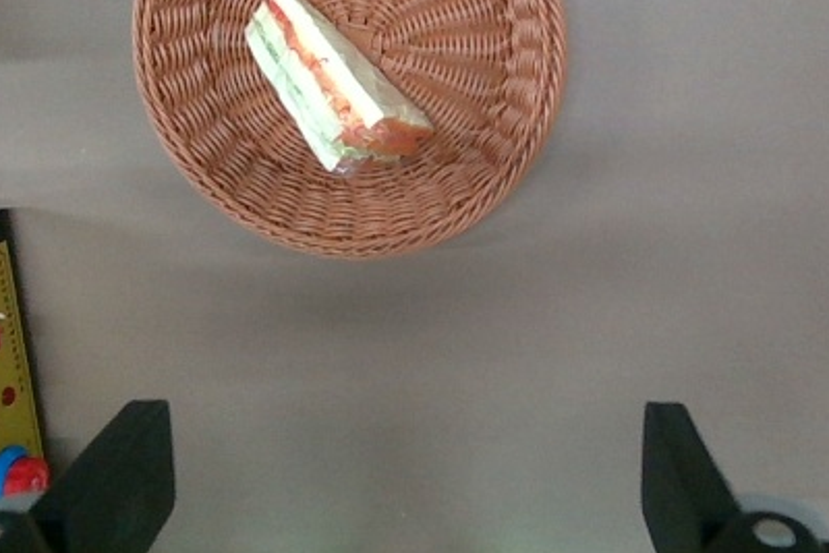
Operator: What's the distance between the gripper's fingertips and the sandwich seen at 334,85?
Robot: 356 mm.
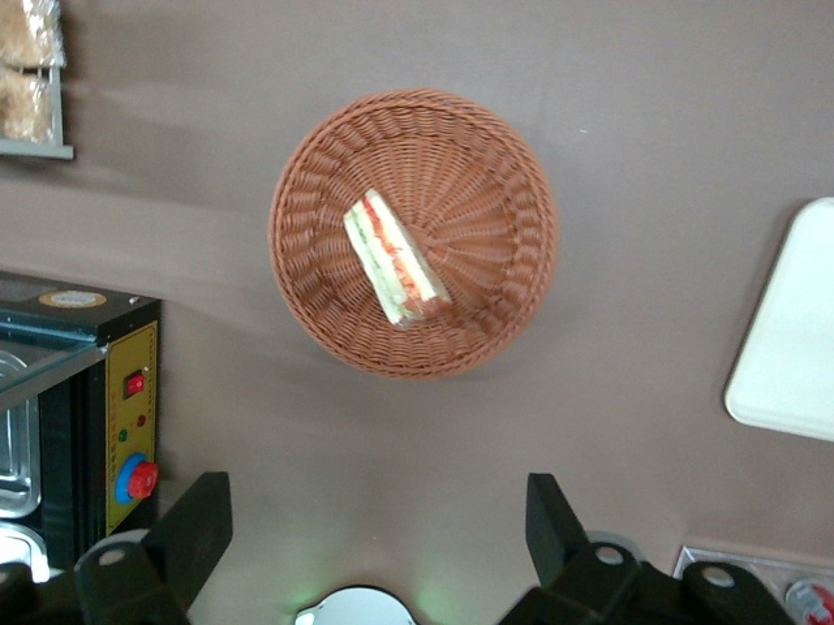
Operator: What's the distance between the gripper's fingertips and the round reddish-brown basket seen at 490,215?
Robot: 422 mm.
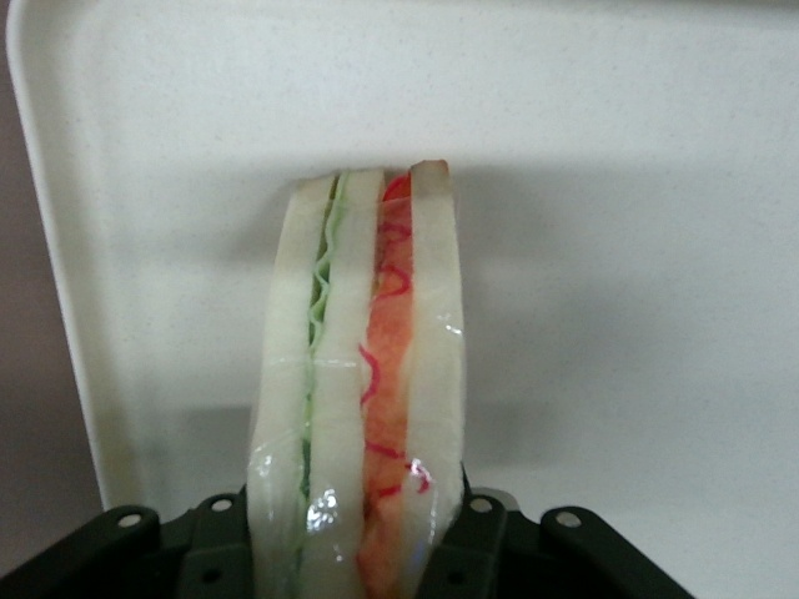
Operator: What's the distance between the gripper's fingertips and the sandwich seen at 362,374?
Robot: 69 mm.
